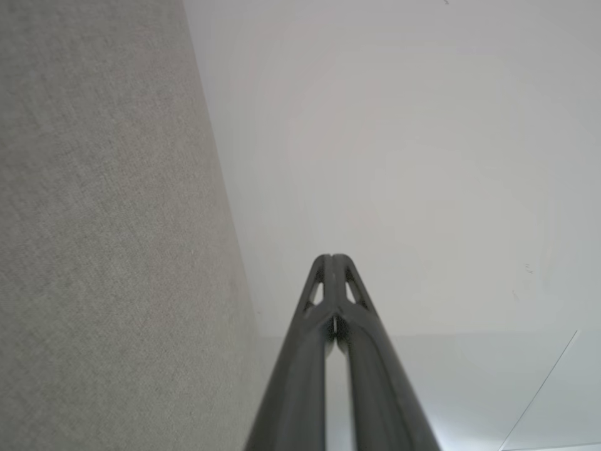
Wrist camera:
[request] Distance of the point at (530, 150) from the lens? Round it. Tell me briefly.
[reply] The distance between the lens and the point at (530, 150) is 17 inches.
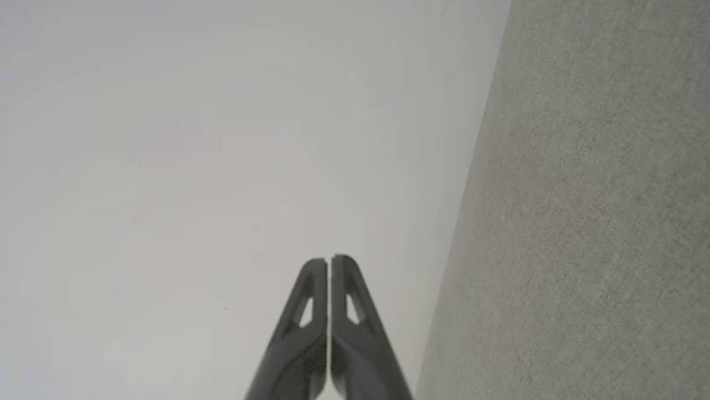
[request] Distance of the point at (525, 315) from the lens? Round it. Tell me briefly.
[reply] The distance between the lens and the point at (525, 315) is 12 inches.
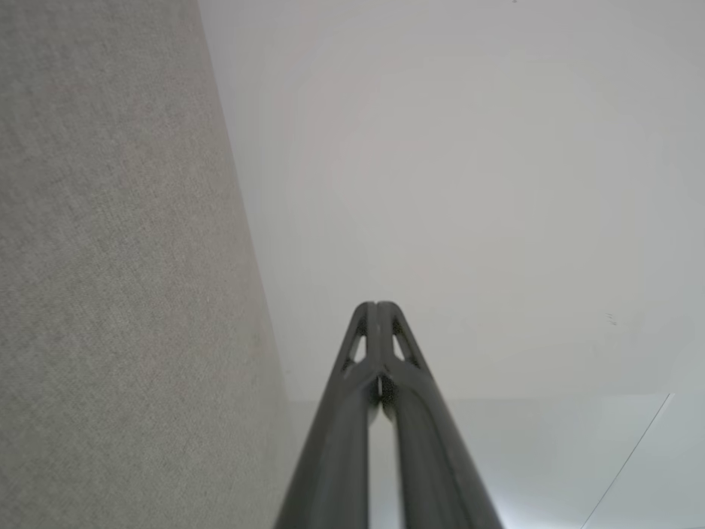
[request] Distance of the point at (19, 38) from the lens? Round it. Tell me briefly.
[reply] The distance between the lens and the point at (19, 38) is 6 inches.
